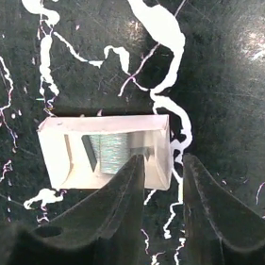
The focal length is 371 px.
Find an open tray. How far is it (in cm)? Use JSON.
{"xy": [62, 159], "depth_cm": 16.1}
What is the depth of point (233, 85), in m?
0.150
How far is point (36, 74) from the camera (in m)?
0.155
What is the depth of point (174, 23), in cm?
14.1
